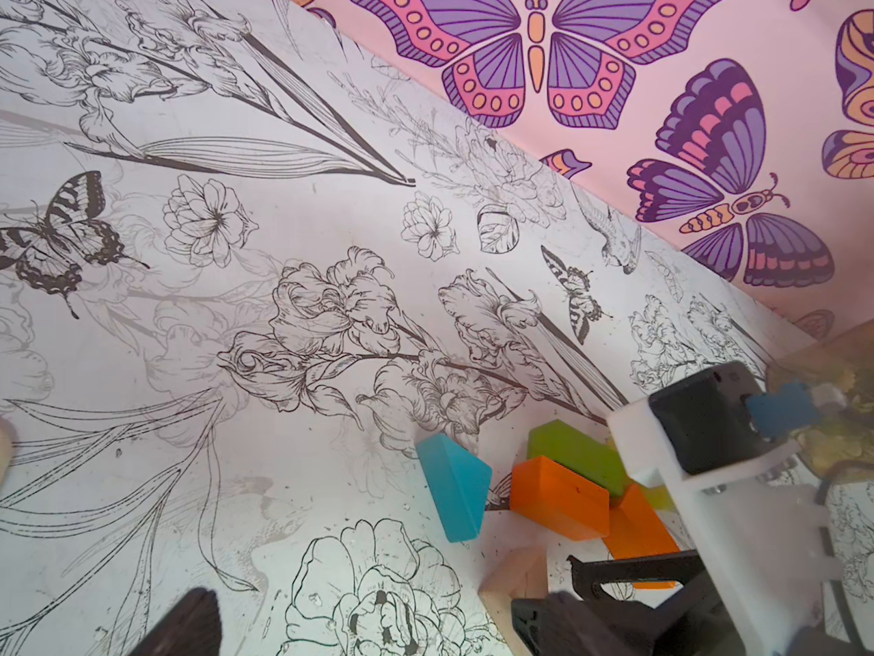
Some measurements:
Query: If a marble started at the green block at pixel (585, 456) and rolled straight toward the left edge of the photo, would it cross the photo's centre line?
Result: yes
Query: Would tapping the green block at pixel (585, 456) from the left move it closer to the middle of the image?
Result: no
